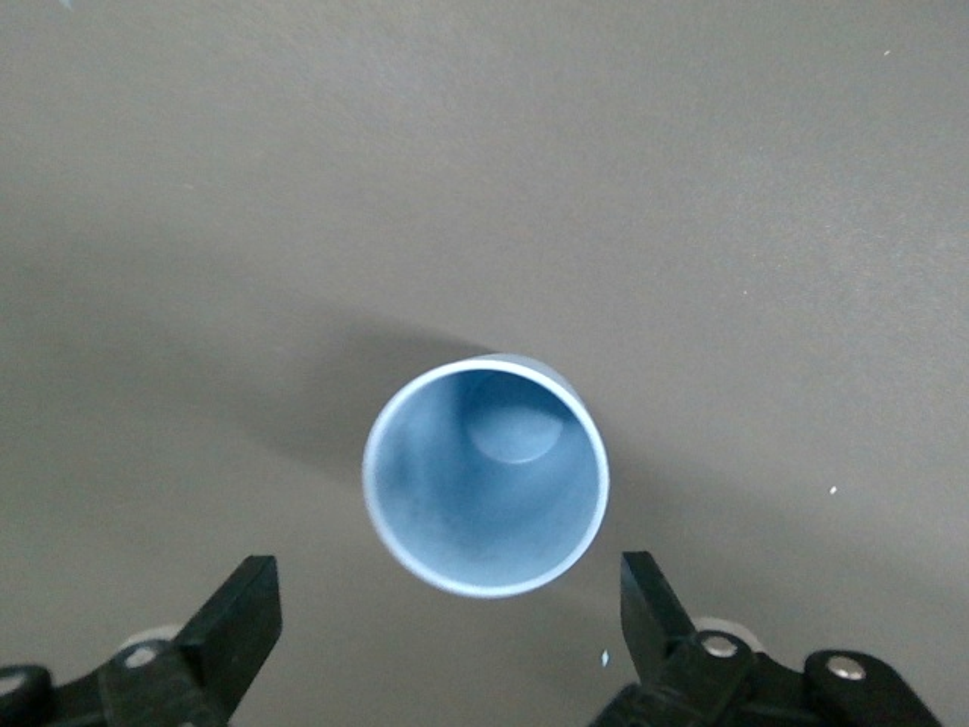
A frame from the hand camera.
- forward reach from the jaw tips to the cup: 12.2 cm
- left-right and up-down from the tool axis to the cup: 0.9 cm right, 0.5 cm up
